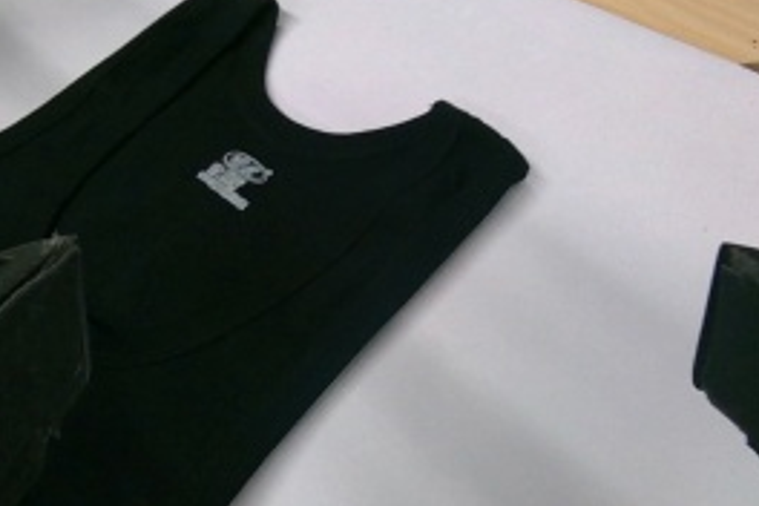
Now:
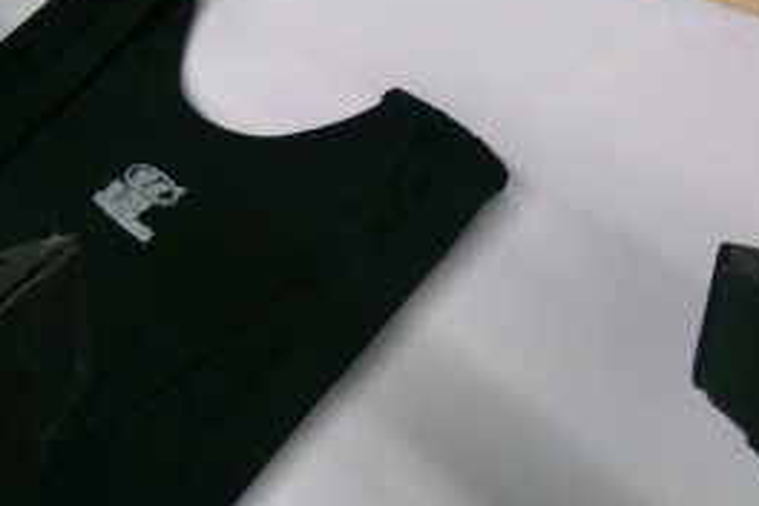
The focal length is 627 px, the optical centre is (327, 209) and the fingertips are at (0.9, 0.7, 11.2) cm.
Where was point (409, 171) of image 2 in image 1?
[452, 162]
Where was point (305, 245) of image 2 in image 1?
[370, 215]
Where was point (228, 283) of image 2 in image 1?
[309, 241]
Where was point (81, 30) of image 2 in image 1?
[184, 45]
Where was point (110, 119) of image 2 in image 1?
[209, 115]
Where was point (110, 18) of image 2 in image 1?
[208, 36]
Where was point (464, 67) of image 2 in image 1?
[495, 86]
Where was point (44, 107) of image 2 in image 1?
[155, 104]
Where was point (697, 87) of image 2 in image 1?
[677, 110]
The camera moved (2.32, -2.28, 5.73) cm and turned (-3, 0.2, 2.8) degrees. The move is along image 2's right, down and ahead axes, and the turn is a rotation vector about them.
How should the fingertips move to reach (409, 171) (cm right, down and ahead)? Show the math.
Match in image 1: (452, 162)
Lens distortion: small
With the camera's turn undone = (452, 162) rotated by (3, -0.2, -2.8) degrees = (447, 123)
Parallax in y = 123 − 171 = -48 px
Pixels from centre = 123 − 209 = -86 px
Depth = (focal length × move down − pixels from centre × move ahead) / parallax = (627 × (-2.28) − (-86) × 5.73) / (-48) = (-1429.56 − (-492.78)) / (-48) = -936.78 / (-48) = 19.5 cm
Right of the camera = (x − centre x) × depth / focal length = (409 − 327) × 19.5 / 627 = 2.6 cm
Down from the camera = (y − centre y) × depth / focal length = (171 − 209) × 19.5 / 627 = -1.2 cm
From the fingertips = (right, down, depth) − fingertips = (2.6, -1.2, 19.5) − (0.9, 0.7, 11.2) = (1.7, -1.9, 8.3) cm
Would the fingertips close on that exact spot? no
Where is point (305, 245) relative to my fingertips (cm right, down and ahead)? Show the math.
Match in image 1: (370, 215)
Lens distortion: small
With the camera's turn undone = (370, 215) rotated by (3, -0.2, -2.8) degrees = (367, 180)
Parallax in y = 180 − 245 = -65 px
Pixels from centre = 180 − 209 = -29 px
Depth = (focal length × move down − pixels from centre × move ahead) / parallax = (627 × (-2.28) − (-29) × 5.73) / (-65) = (-1429.56 − (-166.17)) / (-65) = -1263.39 / (-65) = 19.4 cm
Right of the camera = (x − centre x) × depth / focal length = (305 − 327) × 19.4 / 627 = -0.7 cm
Down from the camera = (y − centre y) × depth / focal length = (245 − 209) × 19.4 / 627 = 1.1 cm
From the fingertips = (right, down, depth) − fingertips = (-0.7, 1.1, 19.4) − (0.9, 0.7, 11.2) = (-1.6, 0.4, 8.2) cm
Would the fingertips close on that exact spot? no
